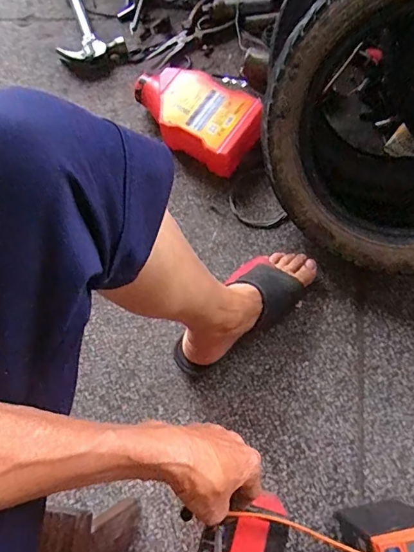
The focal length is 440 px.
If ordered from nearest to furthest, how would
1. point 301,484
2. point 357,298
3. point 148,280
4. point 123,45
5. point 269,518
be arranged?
point 148,280 < point 269,518 < point 301,484 < point 357,298 < point 123,45

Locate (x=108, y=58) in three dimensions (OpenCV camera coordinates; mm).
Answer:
(-181, -399, 806)

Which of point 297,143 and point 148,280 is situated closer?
point 148,280

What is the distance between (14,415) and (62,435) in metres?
0.03

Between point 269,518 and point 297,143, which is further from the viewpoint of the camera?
point 297,143

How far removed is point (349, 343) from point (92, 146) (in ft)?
1.59

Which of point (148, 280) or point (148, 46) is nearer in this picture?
point (148, 280)

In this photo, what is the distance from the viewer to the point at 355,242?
1.977ft

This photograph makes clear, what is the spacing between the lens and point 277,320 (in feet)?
2.09

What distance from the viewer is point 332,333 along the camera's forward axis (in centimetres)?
63.0

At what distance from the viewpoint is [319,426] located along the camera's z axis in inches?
23.21

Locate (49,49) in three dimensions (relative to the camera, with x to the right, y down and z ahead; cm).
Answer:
(-30.0, -43.0, 83.8)

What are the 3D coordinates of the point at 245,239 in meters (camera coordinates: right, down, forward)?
(0.059, -0.056, 0.683)

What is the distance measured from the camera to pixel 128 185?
0.929 ft

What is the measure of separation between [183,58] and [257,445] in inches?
26.25

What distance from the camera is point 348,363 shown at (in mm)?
614

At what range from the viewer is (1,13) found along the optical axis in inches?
34.70

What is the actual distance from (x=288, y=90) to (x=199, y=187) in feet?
0.73

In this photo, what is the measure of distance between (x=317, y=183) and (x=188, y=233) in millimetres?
218

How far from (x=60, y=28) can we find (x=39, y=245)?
799mm

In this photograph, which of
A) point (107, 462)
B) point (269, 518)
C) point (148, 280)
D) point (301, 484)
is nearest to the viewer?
point (107, 462)

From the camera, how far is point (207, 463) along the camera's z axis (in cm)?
32.2

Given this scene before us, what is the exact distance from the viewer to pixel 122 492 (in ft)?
1.90
